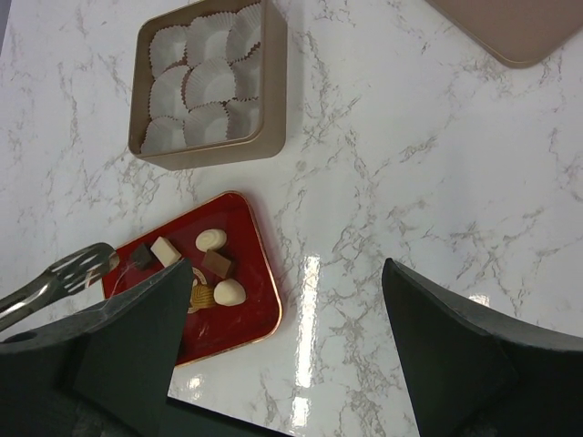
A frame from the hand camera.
### Of the two, the spot at [306, 317] and the spot at [451, 275], which is closest to the camera? Answer in a sentence.
Between the spot at [306, 317] and the spot at [451, 275], the one that comes first in depth is the spot at [451, 275].

### how far the spot at [386, 137] from the gold square metal tin at [214, 155]
Measure in m. Answer in a sentence.
Going straight from the spot at [386, 137] to the gold square metal tin at [214, 155] covers 0.191 meters.

### Along the viewing direction, how far away is the gold square metal tin at [214, 155] (m)? Answer in a sentence.
In camera coordinates, the gold square metal tin at [214, 155] has a depth of 0.407 meters.

### How far is the spot at [394, 129] from where the picture was taken (m)? Answer in a sentence.
The depth of the spot at [394, 129] is 0.360 meters.

### Which is closest to the camera between the spot at [386, 137] and the spot at [501, 336]? Answer in a sentence.
Of the spot at [501, 336] and the spot at [386, 137], the one nearer the lens is the spot at [501, 336].

### How far is the spot at [414, 48] from where the picture was taken (m)? Answer in a sentence.
In camera coordinates, the spot at [414, 48] has a depth of 0.364 meters.

### Please report the distance between the lens and the spot at [317, 401]. Measure in m. Answer in a sentence.
The spot at [317, 401] sits 0.351 meters from the camera.

### How far apart, point to point, are the spot at [414, 48] and the spot at [306, 317] (m)? Answer in a sentence.
The straight-line distance between the spot at [414, 48] and the spot at [306, 317] is 0.299 meters.

